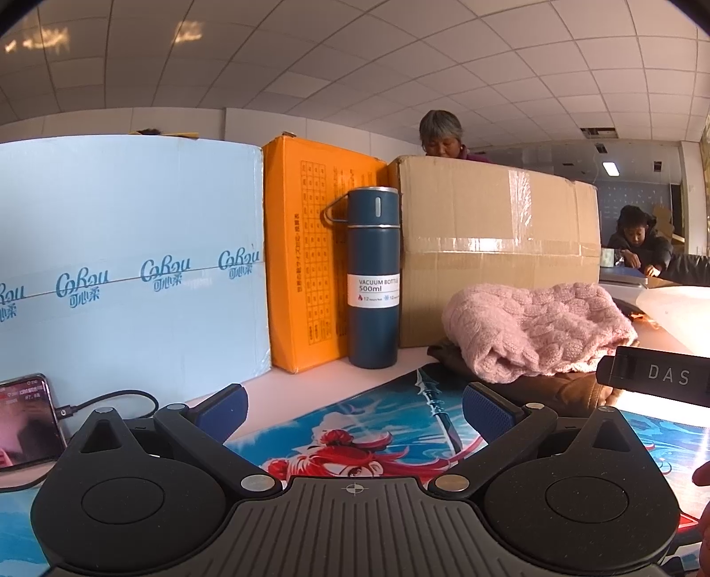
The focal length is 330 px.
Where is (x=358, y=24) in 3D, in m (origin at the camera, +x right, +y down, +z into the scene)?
(0.013, -2.218, 1.919)

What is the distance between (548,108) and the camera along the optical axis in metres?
3.085

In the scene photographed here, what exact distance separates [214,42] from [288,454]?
121.37 inches

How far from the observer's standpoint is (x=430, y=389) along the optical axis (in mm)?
342

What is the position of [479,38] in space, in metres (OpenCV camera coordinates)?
(1.025, -2.239, 1.967)

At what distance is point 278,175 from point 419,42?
112.31 inches

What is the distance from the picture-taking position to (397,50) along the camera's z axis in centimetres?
232.8

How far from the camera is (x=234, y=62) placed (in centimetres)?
235.0

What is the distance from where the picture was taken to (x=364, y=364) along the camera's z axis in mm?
414

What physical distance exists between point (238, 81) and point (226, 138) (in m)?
0.868

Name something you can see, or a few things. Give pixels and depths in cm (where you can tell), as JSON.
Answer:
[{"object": "dark blue vacuum bottle", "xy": [372, 283], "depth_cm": 39.1}, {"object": "pink sweater", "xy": [537, 332], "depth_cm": 31.3}, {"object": "mat", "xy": [355, 426], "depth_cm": 27.8}, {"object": "light blue box", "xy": [124, 266], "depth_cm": 24.6}, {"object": "orange box", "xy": [306, 275], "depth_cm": 39.2}, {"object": "cable", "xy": [67, 411]}]

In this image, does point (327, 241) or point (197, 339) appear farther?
point (327, 241)

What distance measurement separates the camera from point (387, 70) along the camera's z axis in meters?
2.739

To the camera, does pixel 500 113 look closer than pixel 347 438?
No

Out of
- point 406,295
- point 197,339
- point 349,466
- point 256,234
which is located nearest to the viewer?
point 349,466

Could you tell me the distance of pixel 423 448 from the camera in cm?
23.9

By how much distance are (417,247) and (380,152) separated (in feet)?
16.541

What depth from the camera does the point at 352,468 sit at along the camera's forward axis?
0.715 ft
